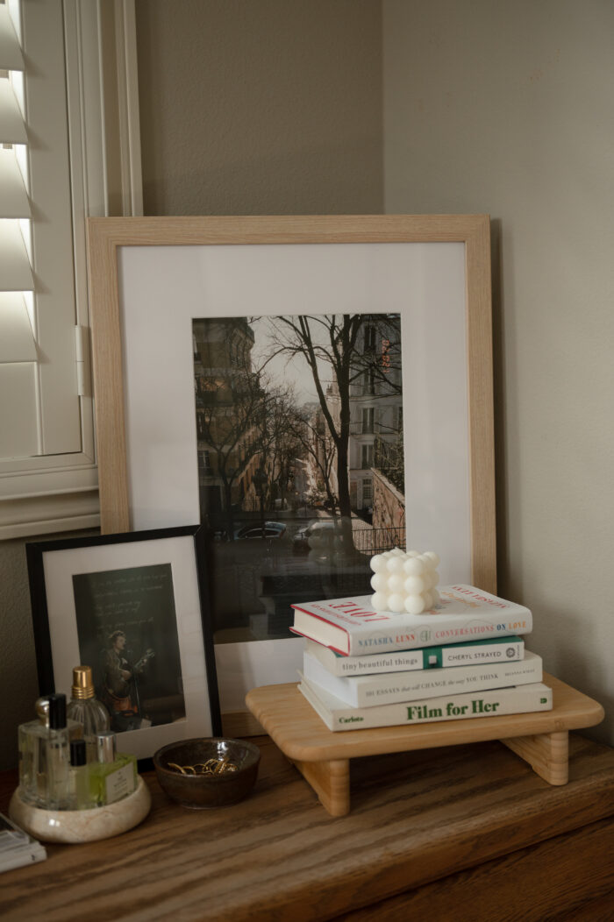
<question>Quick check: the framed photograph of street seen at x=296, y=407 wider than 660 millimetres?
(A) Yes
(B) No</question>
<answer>(B) No</answer>
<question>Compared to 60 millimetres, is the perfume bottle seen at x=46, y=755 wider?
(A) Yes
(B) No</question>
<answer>(B) No</answer>
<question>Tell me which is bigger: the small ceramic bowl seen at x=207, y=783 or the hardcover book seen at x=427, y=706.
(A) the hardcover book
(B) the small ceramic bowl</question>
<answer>(A) the hardcover book</answer>
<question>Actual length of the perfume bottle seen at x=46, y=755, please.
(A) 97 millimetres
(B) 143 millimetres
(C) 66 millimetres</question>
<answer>(A) 97 millimetres</answer>
